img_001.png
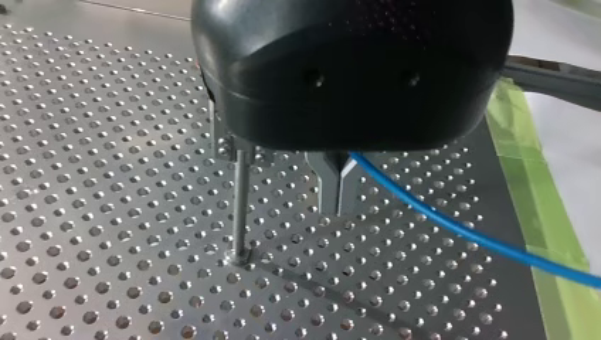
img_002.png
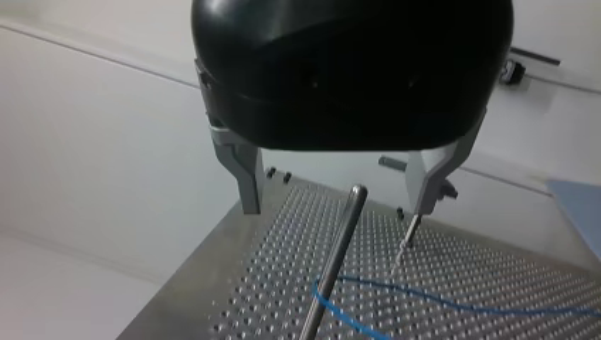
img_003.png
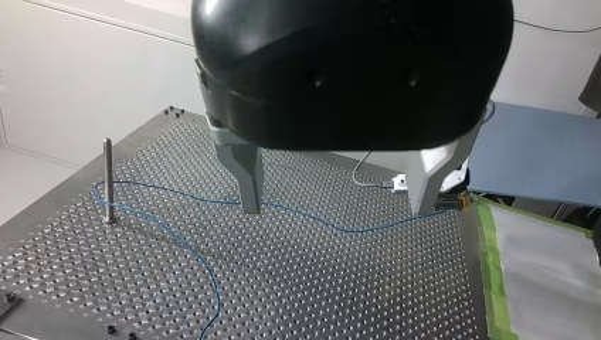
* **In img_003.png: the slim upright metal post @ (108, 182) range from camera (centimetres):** 69
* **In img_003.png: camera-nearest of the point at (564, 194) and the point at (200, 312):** point at (200, 312)
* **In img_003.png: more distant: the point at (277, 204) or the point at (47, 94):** point at (47, 94)
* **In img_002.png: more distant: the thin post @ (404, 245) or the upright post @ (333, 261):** thin post
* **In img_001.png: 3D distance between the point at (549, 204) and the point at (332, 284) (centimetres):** 22
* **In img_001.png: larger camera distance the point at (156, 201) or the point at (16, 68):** point at (16, 68)
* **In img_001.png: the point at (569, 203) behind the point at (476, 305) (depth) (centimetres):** 8
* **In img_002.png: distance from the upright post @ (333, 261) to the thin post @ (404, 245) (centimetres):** 35
